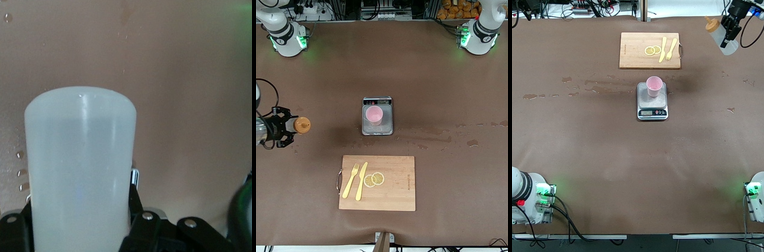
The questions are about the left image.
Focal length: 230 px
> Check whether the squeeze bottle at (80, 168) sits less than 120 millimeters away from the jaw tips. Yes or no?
Yes.
